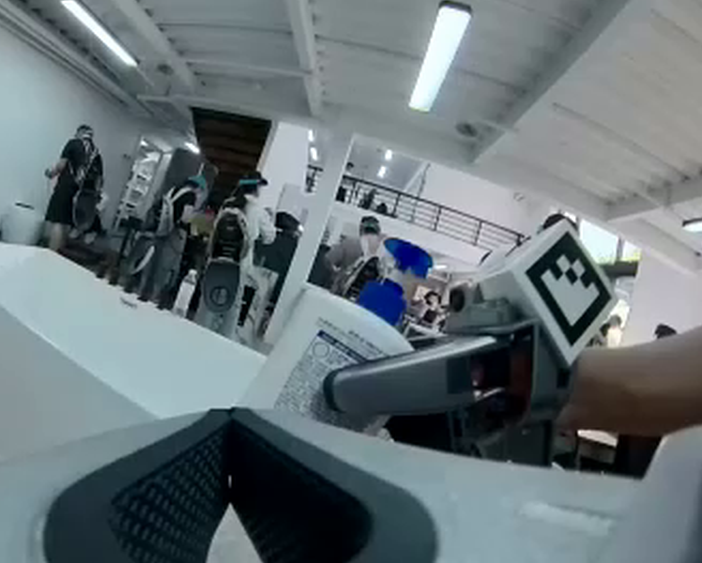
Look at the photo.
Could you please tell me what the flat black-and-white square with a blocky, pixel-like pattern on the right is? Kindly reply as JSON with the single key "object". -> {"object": "fiducial marker"}
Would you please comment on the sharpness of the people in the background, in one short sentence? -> The people in the background look rather soft and lacking in fine detail.
Taking the spot at 46,330 as the closer one, how much farther is the point at 294,108? Round it. -> 3.1 m.
Camera distance of the point at 140,390? Round it. -> 0.6 m.
In the actual world, the spot at 46,330 is how far from the point at 108,416? Round it. -> 0.3 m.
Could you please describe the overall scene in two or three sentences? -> This is a tilted, wide-angle view of a bright indoor space with white walls, a white ceiling and a railed upper level. Several people, some wearing backpacks, are standing in the background. In the foreground are dark gripper fingers, another gripper-like device with a patterned marker on it, a person's arm and a white item with printed text.
Is the point at 43,73 further back in the scene than the point at 108,416? True or false? -> True.
